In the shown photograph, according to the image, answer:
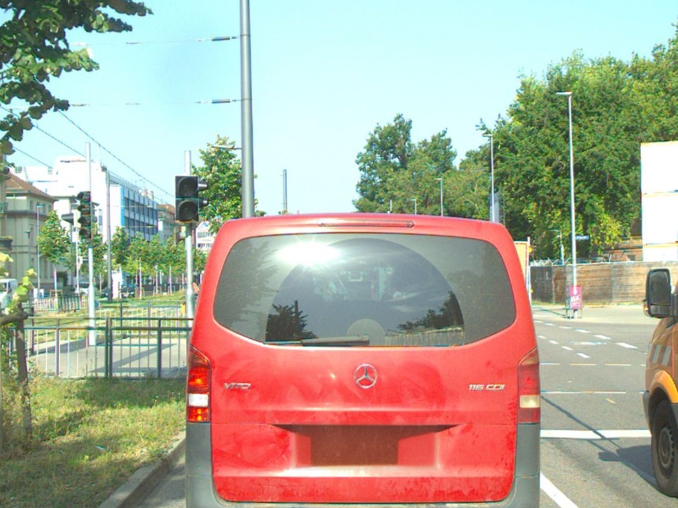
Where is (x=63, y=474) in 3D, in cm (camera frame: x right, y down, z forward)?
(-202, 154, 759)

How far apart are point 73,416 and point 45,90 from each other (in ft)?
12.0

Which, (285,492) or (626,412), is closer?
(285,492)

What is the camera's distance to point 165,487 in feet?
25.0

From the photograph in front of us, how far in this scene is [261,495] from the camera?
4.96m

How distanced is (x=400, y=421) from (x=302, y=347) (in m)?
0.59

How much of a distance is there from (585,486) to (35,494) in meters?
4.00

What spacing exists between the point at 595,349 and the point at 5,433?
57.4 ft

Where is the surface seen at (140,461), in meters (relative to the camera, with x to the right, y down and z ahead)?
(-1.56, 1.56, 8.08)

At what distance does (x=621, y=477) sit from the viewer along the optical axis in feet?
26.7

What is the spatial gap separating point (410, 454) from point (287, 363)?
2.49ft

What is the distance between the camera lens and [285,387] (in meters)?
4.94

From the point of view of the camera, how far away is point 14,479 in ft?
24.1

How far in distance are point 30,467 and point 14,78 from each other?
9.32ft

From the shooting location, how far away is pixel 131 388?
1333 cm

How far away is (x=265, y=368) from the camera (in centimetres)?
497

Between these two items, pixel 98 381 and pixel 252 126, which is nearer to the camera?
pixel 98 381

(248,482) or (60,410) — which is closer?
(248,482)

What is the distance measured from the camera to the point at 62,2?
8.12 metres

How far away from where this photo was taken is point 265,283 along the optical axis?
4.99 meters

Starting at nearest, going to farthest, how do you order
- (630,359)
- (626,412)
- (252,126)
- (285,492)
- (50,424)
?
(285,492) < (50,424) < (626,412) < (630,359) < (252,126)

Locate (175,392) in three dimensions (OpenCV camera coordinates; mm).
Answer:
(-2146, 1728, 13520)

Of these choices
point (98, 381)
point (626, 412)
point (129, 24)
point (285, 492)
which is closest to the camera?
point (285, 492)
